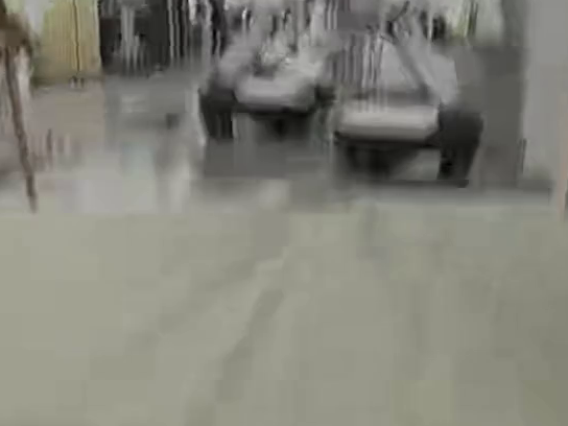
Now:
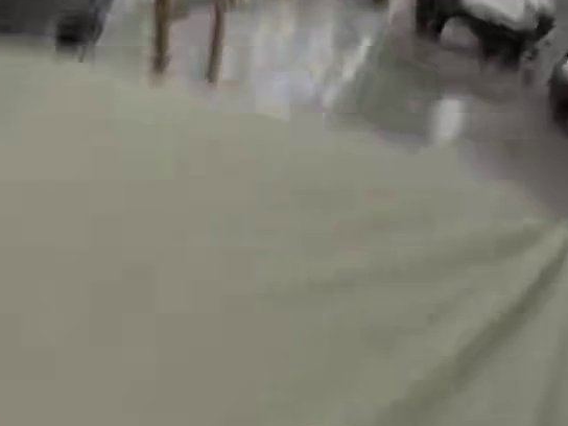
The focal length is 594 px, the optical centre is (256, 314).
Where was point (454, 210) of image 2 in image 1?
[190, 234]
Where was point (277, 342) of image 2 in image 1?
[60, 330]
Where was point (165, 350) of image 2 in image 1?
out of view
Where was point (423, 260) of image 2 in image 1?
[163, 266]
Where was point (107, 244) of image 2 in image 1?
out of view
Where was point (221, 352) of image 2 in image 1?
[24, 343]
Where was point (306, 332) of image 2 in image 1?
[79, 321]
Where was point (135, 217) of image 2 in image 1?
out of view
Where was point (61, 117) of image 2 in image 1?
out of view
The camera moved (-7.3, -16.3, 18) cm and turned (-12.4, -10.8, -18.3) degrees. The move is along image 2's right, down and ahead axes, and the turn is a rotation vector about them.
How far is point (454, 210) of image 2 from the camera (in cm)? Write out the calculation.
In image 1: (190, 234)
Lens distortion: too large to triangulate
Estimated depth ≈ 54.0 cm
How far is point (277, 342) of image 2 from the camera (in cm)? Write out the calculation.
In image 1: (60, 330)
Lens distortion: too large to triangulate
Estimated depth ≈ 37.3 cm
